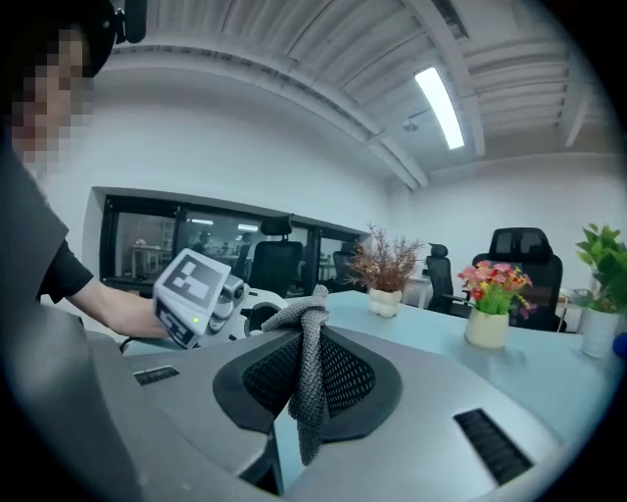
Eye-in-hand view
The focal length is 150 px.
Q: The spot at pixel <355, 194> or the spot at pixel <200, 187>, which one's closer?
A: spot at pixel <200, 187>
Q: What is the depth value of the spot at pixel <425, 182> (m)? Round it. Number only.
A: 2.5
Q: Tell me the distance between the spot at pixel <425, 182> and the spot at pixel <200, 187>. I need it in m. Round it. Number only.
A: 3.9
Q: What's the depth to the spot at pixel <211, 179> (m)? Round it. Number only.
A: 1.4
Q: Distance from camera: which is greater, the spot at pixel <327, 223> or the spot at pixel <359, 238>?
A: spot at pixel <359, 238>
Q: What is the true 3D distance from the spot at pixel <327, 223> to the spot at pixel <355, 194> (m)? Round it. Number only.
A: 0.9
